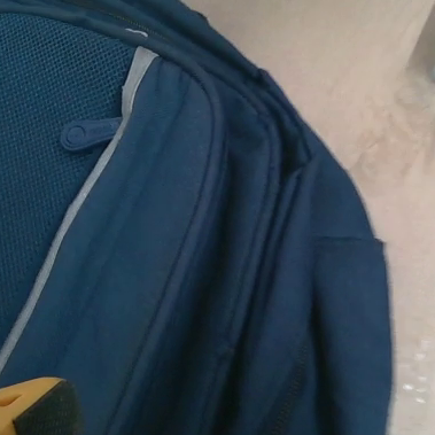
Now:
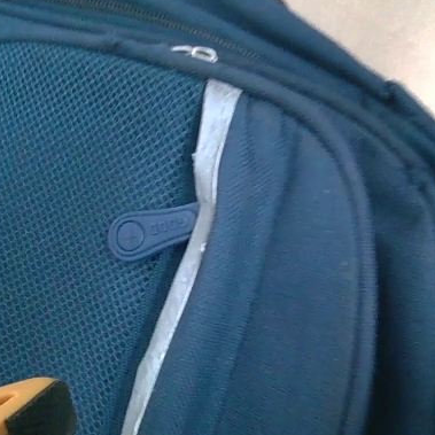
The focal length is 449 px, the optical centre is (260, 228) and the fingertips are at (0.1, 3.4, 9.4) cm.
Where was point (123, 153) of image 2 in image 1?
[78, 85]
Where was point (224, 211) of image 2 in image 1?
[135, 118]
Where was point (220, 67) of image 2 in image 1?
[147, 39]
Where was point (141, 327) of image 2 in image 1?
[74, 192]
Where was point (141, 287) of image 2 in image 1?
[78, 169]
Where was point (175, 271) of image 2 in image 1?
[99, 157]
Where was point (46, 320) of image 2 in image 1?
[9, 188]
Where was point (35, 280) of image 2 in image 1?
[5, 163]
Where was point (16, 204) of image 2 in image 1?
[0, 114]
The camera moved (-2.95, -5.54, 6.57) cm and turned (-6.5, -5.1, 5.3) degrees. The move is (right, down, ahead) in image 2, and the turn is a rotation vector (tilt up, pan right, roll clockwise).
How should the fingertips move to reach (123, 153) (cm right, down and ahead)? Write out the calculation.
Match in image 1: (78, 85)
Lens distortion: small
With the camera's turn undone = (78, 85) rotated by (6.5, 5.1, -5.3) degrees = (102, 49)
Shift in y = 49 - 153 = -104 px
Pixels from centre = 49 - 228 = -179 px
Depth = (focal length * move down - pixels from centre * move ahead) / shift = (449 * (-5.54) - (-179) * 6.57) / (-104) = (-2487.46 - (-1176.03)) / (-104) = -1311.43 / (-104) = 12.6 cm
Right of the camera = (x - centre x) * depth / focal length = (123 - 260) * 12.6 / 449 = -3.8 cm
Down from the camera = (y - centre y) * depth / focal length = (153 - 228) * 12.6 / 449 = -2.1 cm
From the fingertips = (right, down, depth) - fingertips = (-3.8, -2.1, 12.6) - (0.1, 3.4, 9.4) = (-3.9, -5.5, 3.2) cm
Between the fingers? no
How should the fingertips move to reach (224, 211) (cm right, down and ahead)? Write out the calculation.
Match in image 1: (135, 118)
Lens distortion: small
With the camera's turn undone = (135, 118) rotated by (6.5, 5.1, -5.3) degrees = (162, 76)
Shift in y = 76 - 211 = -135 px
Pixels from centre = 76 - 228 = -152 px
Depth = (focal length * move down - pixels from centre * move ahead) / shift = (449 * (-5.54) - (-152) * 6.57) / (-135) = (-2487.46 - (-998.64)) / (-135) = -1488.82 / (-135) = 11.0 cm
Right of the camera = (x - centre x) * depth / focal length = (224 - 260) * 11.0 / 449 = -0.9 cm
Down from the camera = (y - centre y) * depth / focal length = (211 - 228) * 11.0 / 449 = -0.4 cm
From the fingertips = (right, down, depth) - fingertips = (-0.9, -0.4, 11.0) - (0.1, 3.4, 9.4) = (-1.0, -3.8, 1.6) cm
Between the fingers? no
